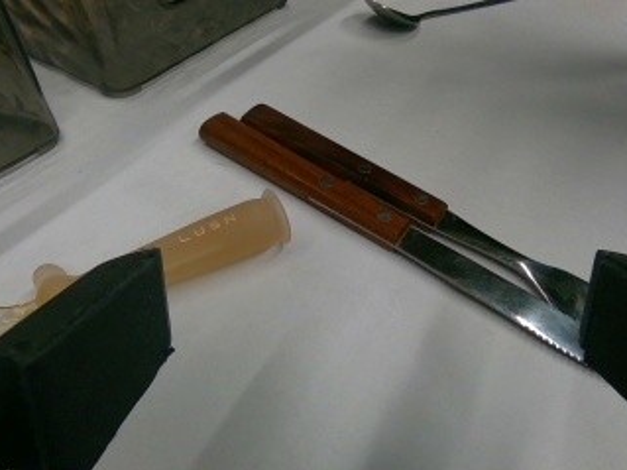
**If I'm looking through this camera, how far away is point [221, 58] in centimeters? Reply in plain English.**
The camera sees point [221, 58] at a depth of 23.9 cm.

**If I'm looking through this camera, how far away is point [10, 266] in centimeters? Reply in plain English.**
The camera sees point [10, 266] at a depth of 14.7 cm.

**If I'm looking through this camera, how far away is the wooden-handled fork near [382, 185] in centimeters? Reply in plain English.**
The camera sees the wooden-handled fork near [382, 185] at a depth of 17.1 cm.

**If I'm looking through this camera, how far away is the wooden-handled knife near [352, 201] in centimeters? Reply in plain English.**
The camera sees the wooden-handled knife near [352, 201] at a depth of 16.6 cm.

**If I'm looking through this camera, how far away is point [52, 256] in centimeters? Reply in plain English.**
The camera sees point [52, 256] at a depth of 15.1 cm.

**If I'm looking through this camera, how far away is point [572, 154] in centimeters? Reply in plain English.**
The camera sees point [572, 154] at a depth of 21.4 cm.

**Estimate the distance between the camera and point [95, 103]. Measure in centimeters. Reply in plain English.**
Looking through the camera, point [95, 103] is about 20.5 cm away.

